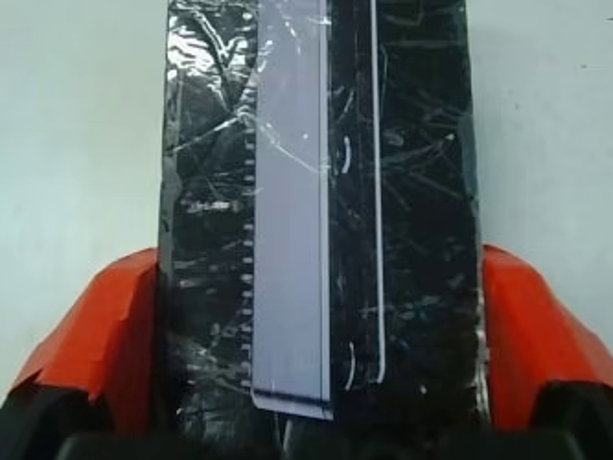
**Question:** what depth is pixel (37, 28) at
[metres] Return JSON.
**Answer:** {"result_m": 0.166}

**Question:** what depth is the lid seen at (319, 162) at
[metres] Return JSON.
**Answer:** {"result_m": 0.108}

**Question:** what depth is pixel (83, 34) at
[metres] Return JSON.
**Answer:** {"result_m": 0.166}

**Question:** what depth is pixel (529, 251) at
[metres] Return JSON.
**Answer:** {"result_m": 0.130}

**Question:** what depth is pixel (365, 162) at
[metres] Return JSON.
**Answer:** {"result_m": 0.107}

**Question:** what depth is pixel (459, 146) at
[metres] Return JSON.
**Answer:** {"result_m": 0.107}

